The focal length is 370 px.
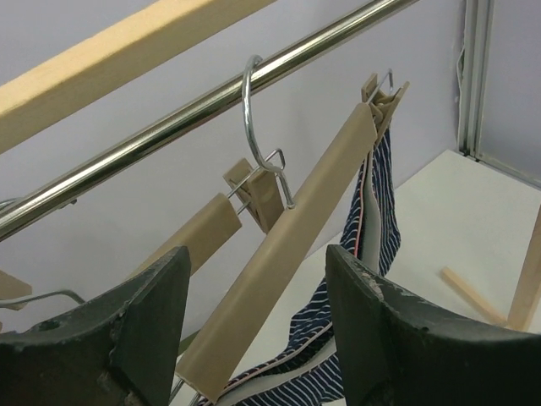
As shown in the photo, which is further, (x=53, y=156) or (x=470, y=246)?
(x=470, y=246)

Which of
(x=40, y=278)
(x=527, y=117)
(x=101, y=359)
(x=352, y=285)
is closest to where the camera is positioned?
(x=101, y=359)

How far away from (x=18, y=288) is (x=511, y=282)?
0.678 meters

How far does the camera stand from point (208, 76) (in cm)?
49.2

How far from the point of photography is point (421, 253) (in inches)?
27.03

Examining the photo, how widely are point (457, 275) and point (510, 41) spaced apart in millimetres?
416

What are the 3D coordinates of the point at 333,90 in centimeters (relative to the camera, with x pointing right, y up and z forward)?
(10.4, 18.6, 60.8)

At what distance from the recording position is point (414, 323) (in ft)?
0.232

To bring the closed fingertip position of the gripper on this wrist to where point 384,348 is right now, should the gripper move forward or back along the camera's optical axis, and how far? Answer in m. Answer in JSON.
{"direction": "back", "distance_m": 0.072}

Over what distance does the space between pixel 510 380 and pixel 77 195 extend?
0.142 meters

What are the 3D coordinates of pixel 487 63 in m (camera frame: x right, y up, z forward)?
(0.411, 0.264, 0.699)

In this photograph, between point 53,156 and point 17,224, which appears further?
point 53,156

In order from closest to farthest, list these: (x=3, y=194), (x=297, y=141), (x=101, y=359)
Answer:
(x=101, y=359), (x=3, y=194), (x=297, y=141)

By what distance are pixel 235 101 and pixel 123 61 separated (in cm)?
4.4

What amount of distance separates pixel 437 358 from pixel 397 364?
0.67 inches

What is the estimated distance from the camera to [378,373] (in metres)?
0.081

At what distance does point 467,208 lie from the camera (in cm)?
71.9

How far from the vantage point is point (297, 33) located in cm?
52.2

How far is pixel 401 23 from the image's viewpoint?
0.602m

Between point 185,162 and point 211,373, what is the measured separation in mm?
425

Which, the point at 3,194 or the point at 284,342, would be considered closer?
the point at 3,194

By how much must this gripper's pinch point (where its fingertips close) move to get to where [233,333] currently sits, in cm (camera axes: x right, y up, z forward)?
(-1.1, -3.8, 1.1)

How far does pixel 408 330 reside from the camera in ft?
0.217

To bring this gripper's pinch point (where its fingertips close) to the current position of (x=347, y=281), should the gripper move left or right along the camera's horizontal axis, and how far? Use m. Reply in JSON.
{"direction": "right", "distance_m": 0.028}

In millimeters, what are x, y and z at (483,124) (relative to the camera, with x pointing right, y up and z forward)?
(456, 168, 791)

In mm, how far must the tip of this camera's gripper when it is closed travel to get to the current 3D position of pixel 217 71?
404

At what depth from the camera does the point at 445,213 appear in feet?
2.383
